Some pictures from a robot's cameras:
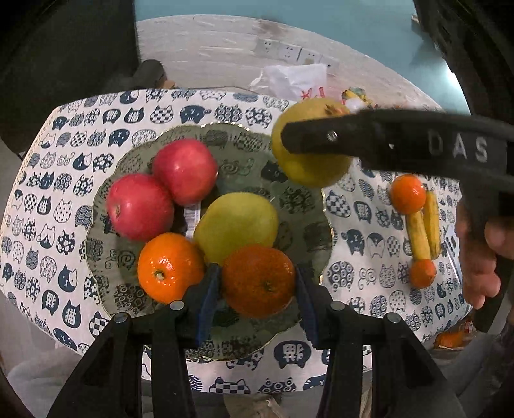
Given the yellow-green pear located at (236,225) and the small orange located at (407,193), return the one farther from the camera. the small orange
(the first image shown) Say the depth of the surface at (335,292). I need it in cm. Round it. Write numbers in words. nineteen centimetres
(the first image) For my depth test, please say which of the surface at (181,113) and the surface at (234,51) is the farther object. the surface at (234,51)
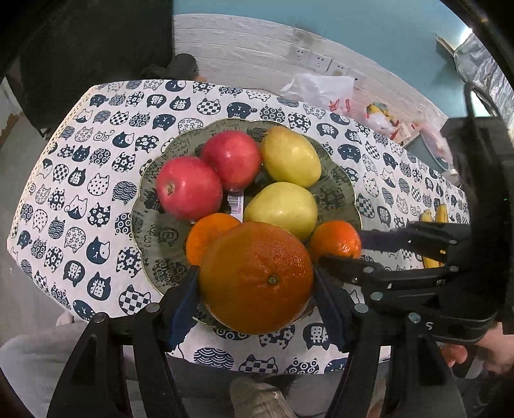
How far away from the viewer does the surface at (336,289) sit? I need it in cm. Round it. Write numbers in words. nine centimetres
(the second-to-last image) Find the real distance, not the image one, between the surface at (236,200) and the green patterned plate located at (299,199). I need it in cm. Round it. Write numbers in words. nine centimetres
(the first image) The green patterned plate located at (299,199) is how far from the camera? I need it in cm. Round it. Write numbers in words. twenty-three centimetres
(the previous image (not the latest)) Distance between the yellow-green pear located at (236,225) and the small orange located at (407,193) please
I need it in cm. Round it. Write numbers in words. twenty-seven centimetres
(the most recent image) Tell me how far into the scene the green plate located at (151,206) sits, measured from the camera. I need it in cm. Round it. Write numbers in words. twenty-two centimetres
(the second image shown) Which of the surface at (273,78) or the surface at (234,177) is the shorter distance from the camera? the surface at (234,177)
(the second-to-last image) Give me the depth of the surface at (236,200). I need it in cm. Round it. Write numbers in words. seventeen centimetres
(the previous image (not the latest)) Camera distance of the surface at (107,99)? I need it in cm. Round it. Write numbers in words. twenty-four centimetres
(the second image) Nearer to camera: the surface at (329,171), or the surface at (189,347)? the surface at (189,347)
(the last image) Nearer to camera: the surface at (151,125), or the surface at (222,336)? the surface at (222,336)
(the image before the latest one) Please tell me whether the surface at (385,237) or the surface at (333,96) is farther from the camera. the surface at (333,96)
